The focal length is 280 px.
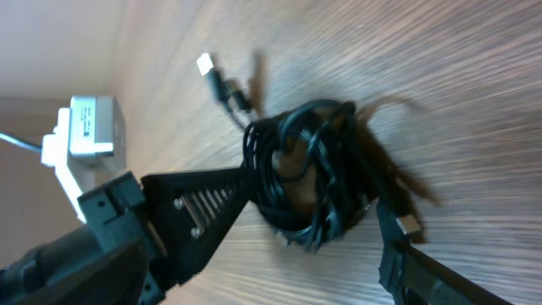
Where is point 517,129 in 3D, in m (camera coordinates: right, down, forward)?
(0.093, -0.008, 0.101)

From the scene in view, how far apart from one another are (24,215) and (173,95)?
682 millimetres

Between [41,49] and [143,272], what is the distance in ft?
2.56

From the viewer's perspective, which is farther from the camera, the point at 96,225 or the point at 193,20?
the point at 193,20

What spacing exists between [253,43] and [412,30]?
130 mm

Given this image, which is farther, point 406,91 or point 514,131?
point 406,91

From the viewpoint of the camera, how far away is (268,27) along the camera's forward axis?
0.21m

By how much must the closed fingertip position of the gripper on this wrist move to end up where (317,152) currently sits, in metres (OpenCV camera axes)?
(0.028, -0.035, 0.060)

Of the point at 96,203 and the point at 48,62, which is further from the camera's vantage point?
the point at 48,62

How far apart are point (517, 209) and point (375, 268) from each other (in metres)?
0.07

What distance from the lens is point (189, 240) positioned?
0.15 metres

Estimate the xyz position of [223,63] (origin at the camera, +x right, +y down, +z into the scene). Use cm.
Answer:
(-4.3, -8.5, 26.5)

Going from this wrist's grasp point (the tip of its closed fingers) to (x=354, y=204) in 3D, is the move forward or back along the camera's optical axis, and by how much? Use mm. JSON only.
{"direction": "forward", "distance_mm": 58}

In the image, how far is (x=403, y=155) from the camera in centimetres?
13.5

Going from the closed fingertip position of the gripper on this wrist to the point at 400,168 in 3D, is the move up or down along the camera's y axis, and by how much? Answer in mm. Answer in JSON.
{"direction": "up", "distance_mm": 27}

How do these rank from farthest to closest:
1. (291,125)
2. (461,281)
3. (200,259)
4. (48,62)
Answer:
(48,62) > (291,125) > (200,259) > (461,281)

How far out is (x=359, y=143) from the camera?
0.499 ft

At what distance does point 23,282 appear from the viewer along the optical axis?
12.9cm

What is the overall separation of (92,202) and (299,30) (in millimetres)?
158

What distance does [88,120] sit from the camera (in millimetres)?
164

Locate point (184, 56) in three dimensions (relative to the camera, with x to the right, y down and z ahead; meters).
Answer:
(-0.104, -0.119, 0.340)

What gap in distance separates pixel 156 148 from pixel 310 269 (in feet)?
1.16

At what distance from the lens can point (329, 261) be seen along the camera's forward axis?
0.18 m

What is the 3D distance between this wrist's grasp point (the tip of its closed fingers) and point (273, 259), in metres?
0.14

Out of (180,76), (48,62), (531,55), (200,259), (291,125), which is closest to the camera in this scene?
(531,55)

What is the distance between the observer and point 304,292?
196 mm

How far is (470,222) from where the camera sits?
0.11 meters
